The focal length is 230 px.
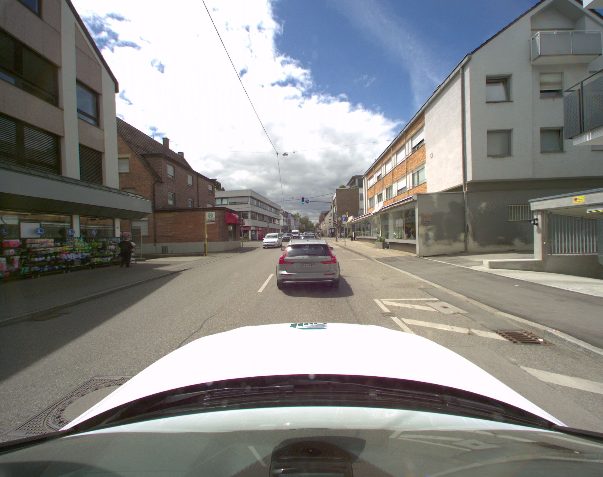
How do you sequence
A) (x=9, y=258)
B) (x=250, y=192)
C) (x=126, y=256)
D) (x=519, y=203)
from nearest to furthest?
(x=9, y=258), (x=126, y=256), (x=519, y=203), (x=250, y=192)

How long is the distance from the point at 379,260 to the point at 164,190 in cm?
2247

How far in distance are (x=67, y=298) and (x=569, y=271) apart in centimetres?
1634

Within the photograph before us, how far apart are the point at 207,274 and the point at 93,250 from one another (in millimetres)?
6623

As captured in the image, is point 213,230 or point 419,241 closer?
point 419,241

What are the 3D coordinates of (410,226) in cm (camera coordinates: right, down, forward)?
(695, -68, 1489)

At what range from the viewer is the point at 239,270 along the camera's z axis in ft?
34.0

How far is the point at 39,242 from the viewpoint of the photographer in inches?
339

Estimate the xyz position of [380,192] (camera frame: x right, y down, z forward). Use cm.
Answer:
(914, -545, 2777)

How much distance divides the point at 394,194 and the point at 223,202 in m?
44.7

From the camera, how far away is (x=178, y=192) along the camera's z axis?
84.5 feet

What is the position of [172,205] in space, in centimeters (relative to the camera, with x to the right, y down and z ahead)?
(-1457, -346, 2472)

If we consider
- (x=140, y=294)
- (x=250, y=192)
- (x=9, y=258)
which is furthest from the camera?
(x=250, y=192)

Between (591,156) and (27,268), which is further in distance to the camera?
(591,156)

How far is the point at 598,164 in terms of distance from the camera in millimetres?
11525

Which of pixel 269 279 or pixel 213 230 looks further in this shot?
pixel 213 230

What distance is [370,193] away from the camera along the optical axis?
3187 centimetres

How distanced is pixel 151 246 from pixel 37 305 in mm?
18330

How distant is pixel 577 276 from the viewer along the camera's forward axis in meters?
7.44

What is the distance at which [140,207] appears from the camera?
13029 mm

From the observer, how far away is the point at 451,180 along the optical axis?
43.8ft

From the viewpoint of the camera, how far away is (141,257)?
18117 mm

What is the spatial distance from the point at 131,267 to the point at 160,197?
44.3ft
